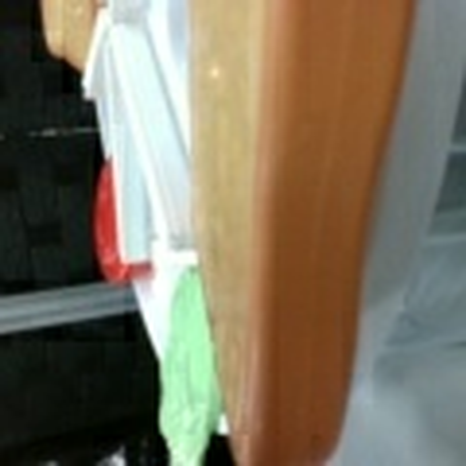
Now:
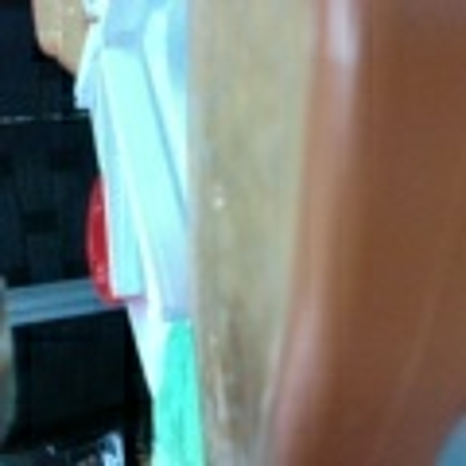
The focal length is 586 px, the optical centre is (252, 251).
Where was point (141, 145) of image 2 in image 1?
[148, 104]
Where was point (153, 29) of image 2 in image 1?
[156, 6]
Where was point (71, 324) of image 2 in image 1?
[76, 335]
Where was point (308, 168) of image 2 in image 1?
out of view
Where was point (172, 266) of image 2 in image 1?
[178, 201]
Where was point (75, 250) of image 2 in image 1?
[79, 262]
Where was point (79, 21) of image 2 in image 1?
[86, 19]
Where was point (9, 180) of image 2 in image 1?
[15, 194]
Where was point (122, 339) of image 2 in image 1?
[125, 350]
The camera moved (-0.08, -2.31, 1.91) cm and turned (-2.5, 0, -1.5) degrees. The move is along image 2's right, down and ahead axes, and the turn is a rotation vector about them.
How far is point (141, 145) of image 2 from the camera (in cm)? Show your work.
Same point in image 1: (148, 104)
Lens distortion: small
With the camera's turn undone = (148, 104) rotated by (2.5, 0, 1.5) degrees = (151, 74)
Parallax in y = 74 - 145 = -71 px
Pixels from centre = 74 - 251 = -177 px
Depth = (focal length * move down - pixels from centre * move ahead) / parallax = (586 * (-2.31) - (-177) * 1.91) / (-71) = (-1353.66 - (-338.07)) / (-71) = -1015.59 / (-71) = 14.3 cm
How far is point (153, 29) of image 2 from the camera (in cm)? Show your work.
Same point in image 1: (156, 6)
Lens distortion: small
With the camera's turn undone = (156, 6) rotated by (2.5, 0, 1.5) degrees = (161, -27)
Parallax in y = -27 - 29 = -56 px
Pixels from centre = -27 - 251 = -278 px
Depth = (focal length * move down - pixels from centre * move ahead) / parallax = (586 * (-2.31) - (-278) * 1.91) / (-56) = (-1353.66 - (-530.98)) / (-56) = -822.68 / (-56) = 14.7 cm
